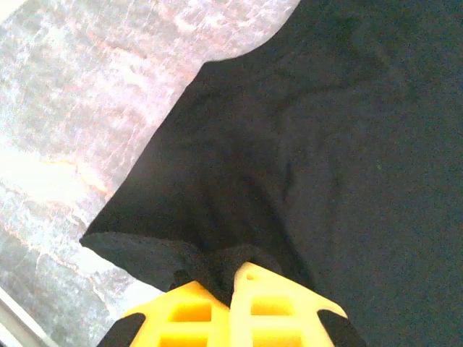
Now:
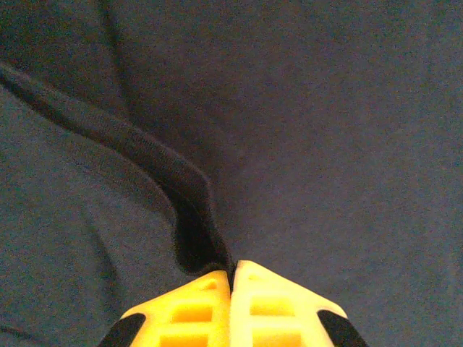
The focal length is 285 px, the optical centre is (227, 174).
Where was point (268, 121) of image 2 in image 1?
[452, 155]
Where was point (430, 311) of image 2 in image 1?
out of view
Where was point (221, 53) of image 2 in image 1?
[434, 121]
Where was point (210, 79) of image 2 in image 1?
[427, 131]
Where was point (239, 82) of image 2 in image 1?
[440, 135]
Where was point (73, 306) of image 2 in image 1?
[340, 234]
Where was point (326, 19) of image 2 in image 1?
out of view
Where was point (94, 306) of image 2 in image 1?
[350, 237]
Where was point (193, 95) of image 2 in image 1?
[419, 137]
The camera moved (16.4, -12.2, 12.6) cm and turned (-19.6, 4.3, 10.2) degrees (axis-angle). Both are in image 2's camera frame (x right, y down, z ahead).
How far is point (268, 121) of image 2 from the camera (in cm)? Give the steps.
Same point in image 1: (452, 155)
Lens distortion: small
Corrected for the turn = (452, 155) rotated by (19.6, -4.3, -10.2) degrees = (425, 13)
Shift in x = 425 - 268 = 157 px
Pixels from centre = 425 - 227 = 198 px
Depth = (focal length × move right - pixels from centre × move ahead) / shift = (285 × 16.4 - 198 × 12.6) / 157 = (4674 - 2494.8) / 157 = 2179.2 / 157 = 13.9 cm
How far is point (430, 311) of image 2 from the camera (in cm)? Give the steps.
Same point in image 1: out of view, so can't triangulate
Depth ≈ 18.6 cm
